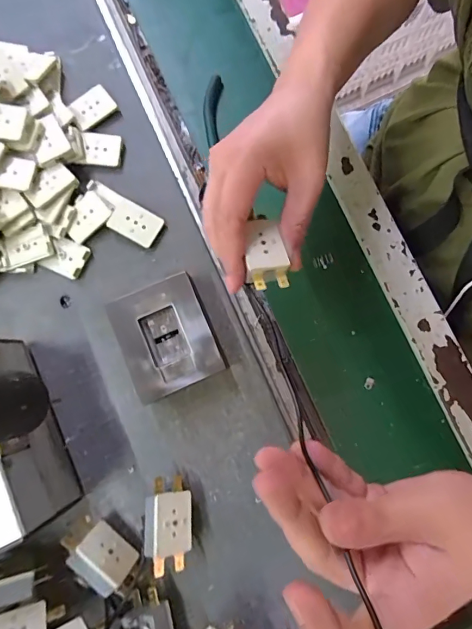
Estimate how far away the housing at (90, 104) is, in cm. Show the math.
Endpoints: (76, 125), (113, 99)
Actual size ~ 3.9 cm
Size in pixels = sqrt((113 - 76)**2 + (125 - 99)**2) = 45 px
Focal length ~ 430 px
Depth = focal length * actual size / size in pixels = 430 * 3.9 / 45 = 37.3 cm
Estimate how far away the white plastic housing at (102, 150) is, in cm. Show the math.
Endpoints: (83, 148), (123, 148)
Actual size ~ 3.4 cm
Size in pixels = 123 - 83 = 40 px
Depth = focal length * actual size / size in pixels = 430 * 3.4 / 40 = 36.5 cm
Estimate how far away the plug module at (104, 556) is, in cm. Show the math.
Endpoints: (70, 529), (126, 580)
Actual size ~ 5.2 cm
Size in pixels = sqrt((126 - 70)**2 + (580 - 529)**2) = 76 px
Depth = focal length * actual size / size in pixels = 430 * 5.2 / 76 = 29.4 cm
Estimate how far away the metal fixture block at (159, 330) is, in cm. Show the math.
Endpoints: (144, 288), (185, 388)
Actual size ~ 8.2 cm
Size in pixels = sqrt((185 - 144)**2 + (388 - 288)**2) = 108 px
Depth = focal length * actual size / size in pixels = 430 * 8.2 / 108 = 32.6 cm
